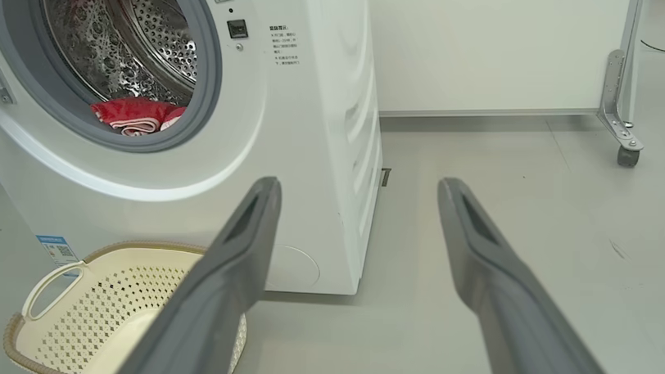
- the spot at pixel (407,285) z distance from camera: 73.6 centimeters.
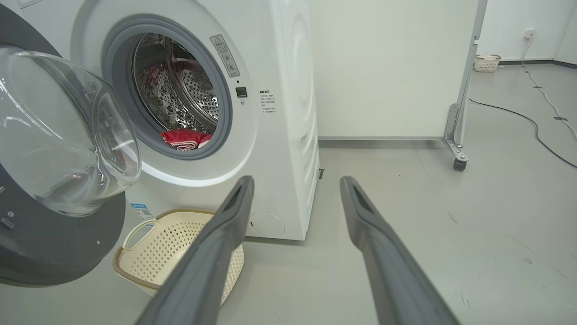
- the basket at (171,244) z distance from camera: 69.5 centimeters.
